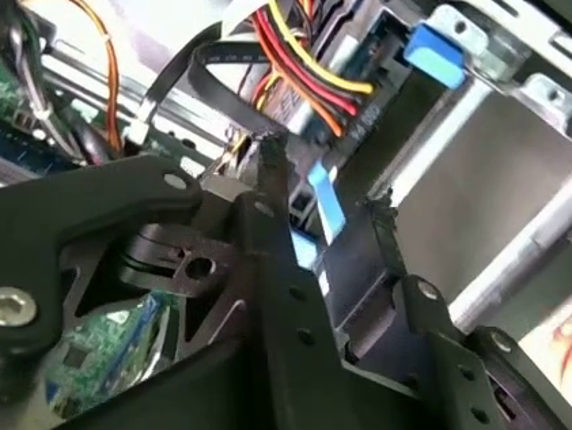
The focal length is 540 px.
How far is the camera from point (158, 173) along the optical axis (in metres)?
0.108

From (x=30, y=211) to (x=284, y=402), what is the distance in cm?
4.8

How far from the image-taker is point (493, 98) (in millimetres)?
267

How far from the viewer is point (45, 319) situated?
0.216 feet

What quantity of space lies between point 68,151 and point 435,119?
171mm

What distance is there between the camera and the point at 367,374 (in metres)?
0.091

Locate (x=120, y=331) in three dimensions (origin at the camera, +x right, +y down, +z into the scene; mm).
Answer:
(-118, 83, 379)

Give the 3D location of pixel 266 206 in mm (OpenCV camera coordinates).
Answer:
(-4, -2, 119)

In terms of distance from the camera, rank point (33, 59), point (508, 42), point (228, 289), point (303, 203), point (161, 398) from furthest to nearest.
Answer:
point (33, 59)
point (303, 203)
point (508, 42)
point (228, 289)
point (161, 398)

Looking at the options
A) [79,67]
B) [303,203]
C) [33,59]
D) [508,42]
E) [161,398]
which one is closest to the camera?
[161,398]

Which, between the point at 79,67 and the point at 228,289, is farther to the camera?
the point at 79,67

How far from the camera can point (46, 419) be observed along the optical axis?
0.066m

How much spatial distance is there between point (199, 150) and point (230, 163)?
0.256 ft

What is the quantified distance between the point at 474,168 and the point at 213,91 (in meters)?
0.142

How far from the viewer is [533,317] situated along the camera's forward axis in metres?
0.178

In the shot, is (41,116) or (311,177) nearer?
(311,177)

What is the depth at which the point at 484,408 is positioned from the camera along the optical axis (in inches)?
3.31

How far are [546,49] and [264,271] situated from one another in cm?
10.1

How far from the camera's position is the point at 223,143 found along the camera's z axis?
12.74 inches

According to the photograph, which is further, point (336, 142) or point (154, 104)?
point (154, 104)

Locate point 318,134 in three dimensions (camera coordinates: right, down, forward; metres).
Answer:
(0.010, -0.025, 0.170)

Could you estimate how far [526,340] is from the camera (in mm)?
183
